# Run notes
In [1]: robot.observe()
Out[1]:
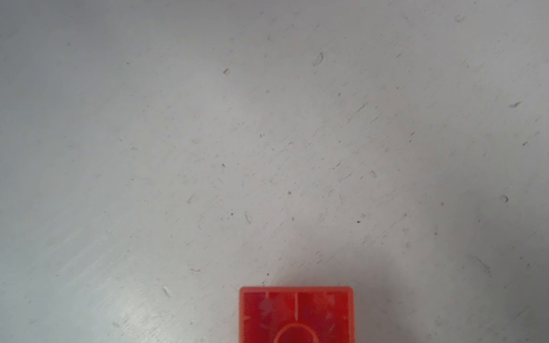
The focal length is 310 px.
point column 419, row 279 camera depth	127 millimeters
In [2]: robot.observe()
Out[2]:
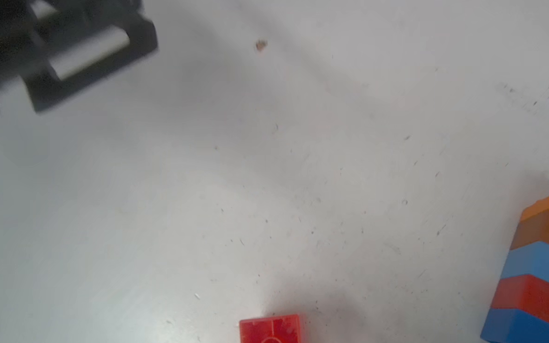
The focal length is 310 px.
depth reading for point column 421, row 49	255 millimeters
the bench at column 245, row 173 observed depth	235 millimeters
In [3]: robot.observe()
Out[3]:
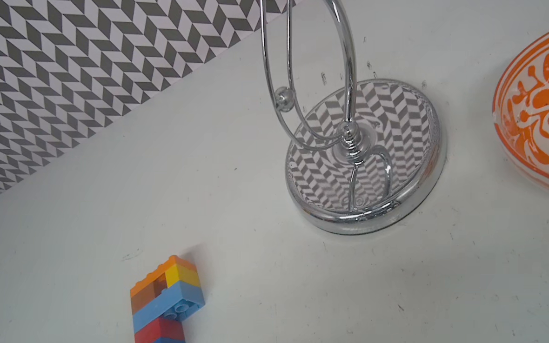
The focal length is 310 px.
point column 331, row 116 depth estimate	299 millimeters
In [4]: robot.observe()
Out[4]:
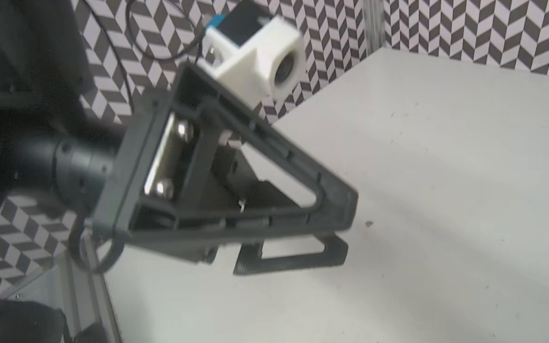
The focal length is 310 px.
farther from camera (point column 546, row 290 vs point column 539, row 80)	Point column 539, row 80
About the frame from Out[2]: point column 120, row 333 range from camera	202 millimeters
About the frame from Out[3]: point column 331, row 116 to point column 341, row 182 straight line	67 millimeters
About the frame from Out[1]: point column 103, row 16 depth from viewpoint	178 millimeters
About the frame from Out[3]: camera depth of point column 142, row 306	287 millimeters
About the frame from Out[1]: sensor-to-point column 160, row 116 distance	157 millimeters
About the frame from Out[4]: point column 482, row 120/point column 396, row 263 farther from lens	Point column 482, row 120
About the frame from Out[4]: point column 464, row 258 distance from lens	310 millimeters
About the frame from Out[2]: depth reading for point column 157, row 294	208 millimeters
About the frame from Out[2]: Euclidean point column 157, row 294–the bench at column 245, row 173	103 millimeters
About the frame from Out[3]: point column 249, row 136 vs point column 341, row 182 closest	Point column 341, row 182
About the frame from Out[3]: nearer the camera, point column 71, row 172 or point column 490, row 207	Point column 490, row 207
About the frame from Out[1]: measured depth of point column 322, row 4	176 millimeters
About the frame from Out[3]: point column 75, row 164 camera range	573 millimeters
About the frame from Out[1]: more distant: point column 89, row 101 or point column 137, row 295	Point column 89, row 101
